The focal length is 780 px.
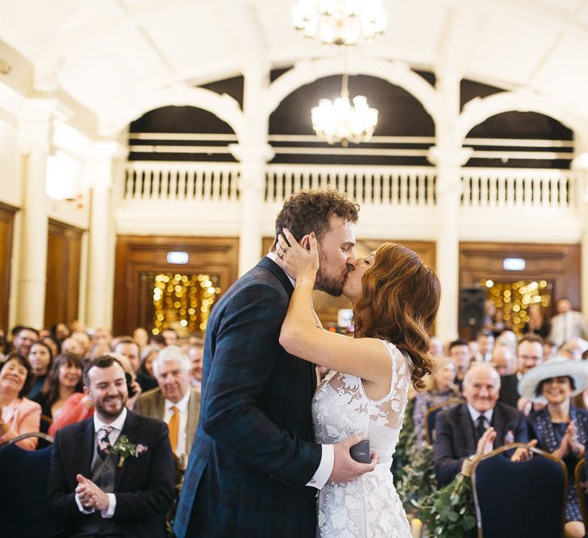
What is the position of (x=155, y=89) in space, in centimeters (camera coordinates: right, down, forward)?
(-223, -287, 1245)

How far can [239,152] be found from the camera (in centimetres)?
1218

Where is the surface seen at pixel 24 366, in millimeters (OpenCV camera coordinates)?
(-1622, 588, 4676)

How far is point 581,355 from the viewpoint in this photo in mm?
6746

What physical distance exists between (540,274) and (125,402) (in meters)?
10.2

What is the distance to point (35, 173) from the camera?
32.0 ft

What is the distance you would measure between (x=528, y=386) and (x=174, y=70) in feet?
30.7

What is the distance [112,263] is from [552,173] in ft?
23.9

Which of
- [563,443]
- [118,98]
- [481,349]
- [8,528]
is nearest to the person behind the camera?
[8,528]

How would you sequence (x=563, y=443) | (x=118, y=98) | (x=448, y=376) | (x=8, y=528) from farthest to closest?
(x=118, y=98)
(x=448, y=376)
(x=563, y=443)
(x=8, y=528)

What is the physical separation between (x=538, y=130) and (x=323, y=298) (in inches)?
188

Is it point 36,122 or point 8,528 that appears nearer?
point 8,528

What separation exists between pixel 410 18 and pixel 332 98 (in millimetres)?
2476

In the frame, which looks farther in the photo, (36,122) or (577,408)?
(36,122)

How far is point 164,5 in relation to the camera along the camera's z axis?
33.4 feet

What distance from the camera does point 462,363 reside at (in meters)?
7.33

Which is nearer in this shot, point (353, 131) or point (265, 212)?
point (353, 131)

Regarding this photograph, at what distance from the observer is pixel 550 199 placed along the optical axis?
504 inches

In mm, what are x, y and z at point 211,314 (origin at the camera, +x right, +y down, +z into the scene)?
(-220, 123, 2078)

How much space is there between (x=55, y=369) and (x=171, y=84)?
8296mm

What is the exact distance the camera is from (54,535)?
325 centimetres

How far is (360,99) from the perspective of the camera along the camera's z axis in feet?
33.7

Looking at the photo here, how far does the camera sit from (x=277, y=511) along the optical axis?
6.49 ft
